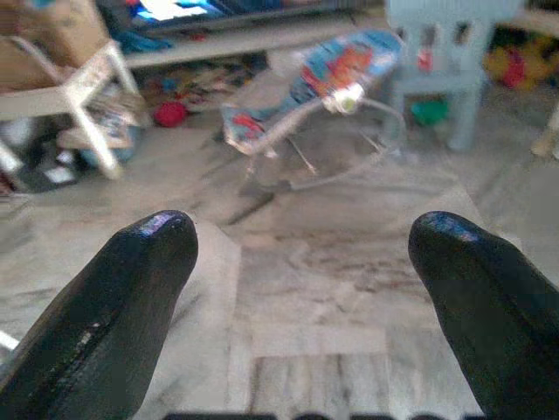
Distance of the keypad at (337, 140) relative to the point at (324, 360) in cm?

I don't see any keypad in this image.

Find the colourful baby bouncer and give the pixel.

(323, 83)

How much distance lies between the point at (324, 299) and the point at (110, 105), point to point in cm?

111.2cm

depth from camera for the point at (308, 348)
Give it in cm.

82.3cm

